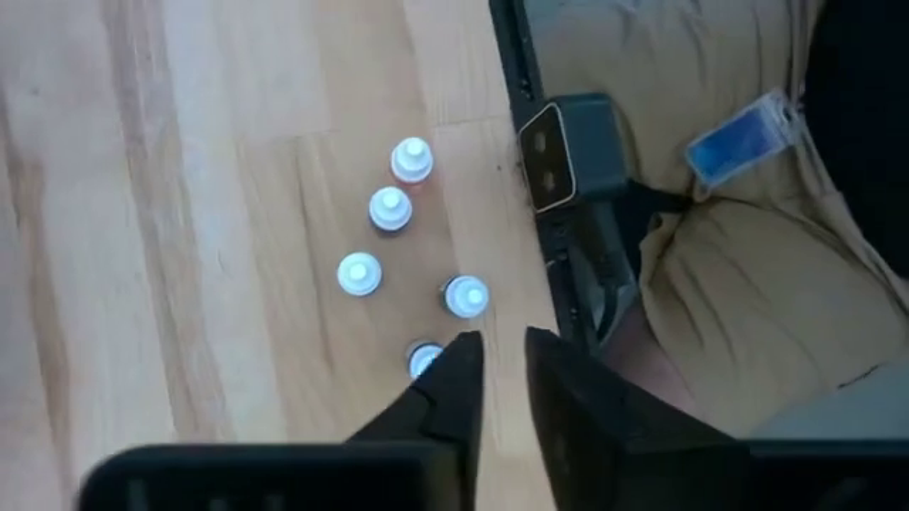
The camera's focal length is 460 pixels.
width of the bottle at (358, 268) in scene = 0.7 inches.
